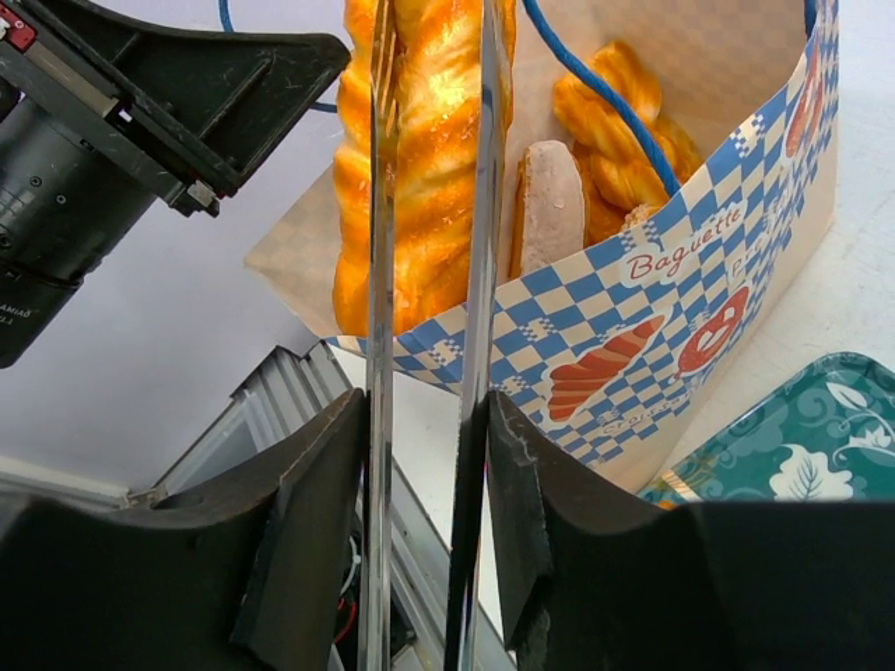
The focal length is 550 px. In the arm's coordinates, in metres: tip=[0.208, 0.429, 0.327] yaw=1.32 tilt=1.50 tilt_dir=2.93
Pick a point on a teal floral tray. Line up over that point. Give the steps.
Teal floral tray: pixel (815, 441)
Where the gripper would land: (680, 587)
Gap right in the image ≈ 0.104 m
Gap up in the image ≈ 0.078 m
Image right, in the arm's axes = (cos(yaw), sin(yaw)) = (cos(1.32), sin(1.32)) = (0.248, 0.969)
Image up, in the arm's axes = (-sin(yaw), cos(yaw)) = (-0.969, 0.248)
Move = gap right × image right + gap up × image up = 0.104 × (0.248, 0.969) + 0.078 × (-0.969, 0.248) = (-0.050, 0.120) m
New position = tip + move = (0.208, 0.429) + (-0.050, 0.120) = (0.158, 0.549) m
Distance to move = √((-0.050)² + 0.120²) = 0.130 m
Already lined up (within 0.02 m)? 0.130 ≥ 0.02, so no
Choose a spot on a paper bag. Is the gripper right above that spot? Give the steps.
Paper bag: pixel (669, 294)
Where the gripper would land: (680, 587)
Gap right in the image ≈ 0.061 m (measured in the arm's xy plane; from this camera angle, the point appears left of the landing spot)
Gap up in the image ≈ 0.068 m
Image right, in the arm's axes = (cos(yaw), sin(yaw)) = (cos(1.32), sin(1.32)) = (0.248, 0.969)
Image up, in the arm's axes = (-sin(yaw), cos(yaw)) = (-0.969, 0.248)
Move = gap right × image right + gap up × image up = 0.061 × (0.248, 0.969) + 0.068 × (-0.969, 0.248) = (-0.051, 0.076) m
New position = tip + move = (0.208, 0.429) + (-0.051, 0.076) = (0.157, 0.505) m
Distance to move = √((-0.051)² + 0.076²) = 0.092 m
Lined up (within 0.02 m)? 0.092 ≥ 0.02, so no
